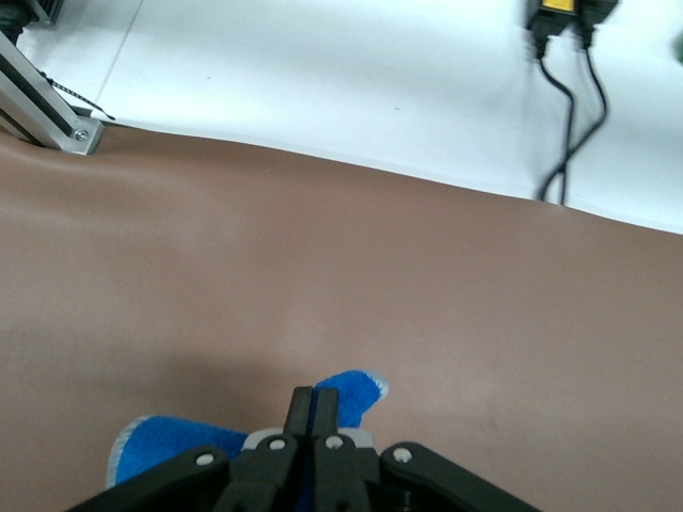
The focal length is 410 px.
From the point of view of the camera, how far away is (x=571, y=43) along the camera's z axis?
47.0 cm

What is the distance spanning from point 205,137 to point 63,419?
0.901 feet

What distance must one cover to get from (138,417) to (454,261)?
0.971 feet

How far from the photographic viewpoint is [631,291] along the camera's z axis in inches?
15.17

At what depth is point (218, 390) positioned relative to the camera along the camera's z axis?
0.333 m

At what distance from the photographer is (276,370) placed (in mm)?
341

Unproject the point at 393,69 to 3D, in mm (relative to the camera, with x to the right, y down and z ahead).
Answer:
(53, -203, 445)

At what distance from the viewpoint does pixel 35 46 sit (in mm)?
426

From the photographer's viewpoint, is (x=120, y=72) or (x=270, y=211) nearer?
(x=270, y=211)

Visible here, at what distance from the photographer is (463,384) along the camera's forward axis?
35.0cm

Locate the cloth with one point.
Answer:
(171, 448)

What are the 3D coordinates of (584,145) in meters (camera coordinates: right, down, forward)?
(0.254, -0.119, 0.433)

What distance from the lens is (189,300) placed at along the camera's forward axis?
35.2cm

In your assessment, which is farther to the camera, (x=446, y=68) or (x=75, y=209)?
(x=446, y=68)

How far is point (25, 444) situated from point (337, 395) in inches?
11.98

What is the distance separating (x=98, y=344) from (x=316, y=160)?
24.8 cm

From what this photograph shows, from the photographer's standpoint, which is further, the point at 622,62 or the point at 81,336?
the point at 622,62

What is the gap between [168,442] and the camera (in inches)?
5.67
